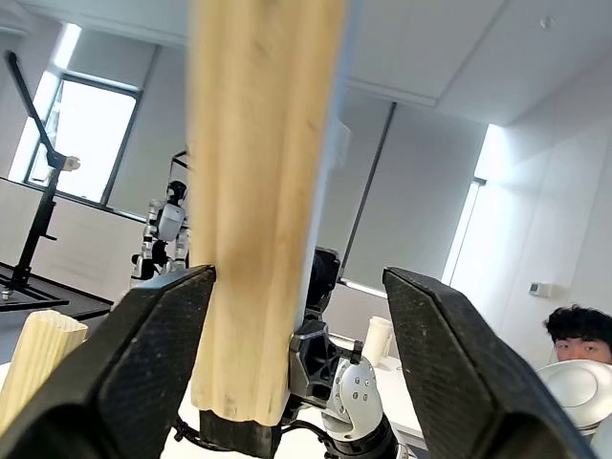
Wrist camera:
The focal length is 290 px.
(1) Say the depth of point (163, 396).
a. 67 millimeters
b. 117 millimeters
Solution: a.
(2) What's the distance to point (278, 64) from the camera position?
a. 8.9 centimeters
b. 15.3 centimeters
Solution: a.
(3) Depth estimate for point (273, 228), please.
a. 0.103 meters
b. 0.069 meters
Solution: a.
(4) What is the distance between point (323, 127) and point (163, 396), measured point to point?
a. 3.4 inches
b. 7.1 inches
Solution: a.
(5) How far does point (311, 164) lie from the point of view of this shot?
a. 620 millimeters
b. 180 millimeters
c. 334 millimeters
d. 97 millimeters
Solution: d.
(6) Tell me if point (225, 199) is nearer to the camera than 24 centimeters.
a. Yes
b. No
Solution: a.
